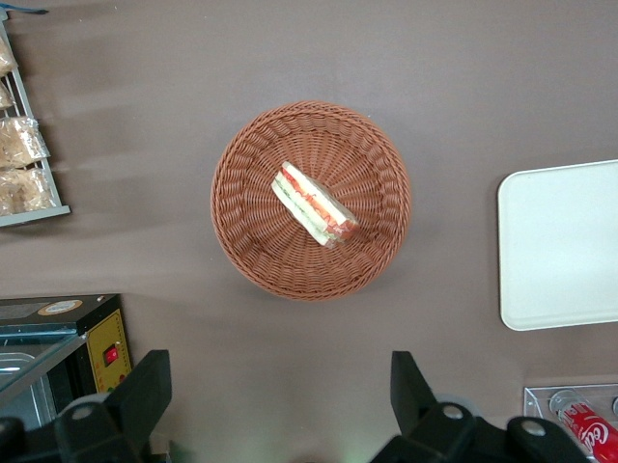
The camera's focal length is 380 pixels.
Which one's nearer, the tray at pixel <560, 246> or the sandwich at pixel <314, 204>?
the sandwich
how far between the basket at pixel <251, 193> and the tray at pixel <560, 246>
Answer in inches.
It comes to 19.8 in.
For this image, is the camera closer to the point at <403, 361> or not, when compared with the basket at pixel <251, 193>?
Yes.
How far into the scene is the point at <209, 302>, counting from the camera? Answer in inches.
Approximately 25.5 in.
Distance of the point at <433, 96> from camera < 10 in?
No.
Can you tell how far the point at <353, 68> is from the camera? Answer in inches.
The depth is 21.9 in.
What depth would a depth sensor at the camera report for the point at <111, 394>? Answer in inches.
Looks like 4.5 in.
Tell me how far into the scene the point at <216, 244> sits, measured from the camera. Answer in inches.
24.6 in from the camera.
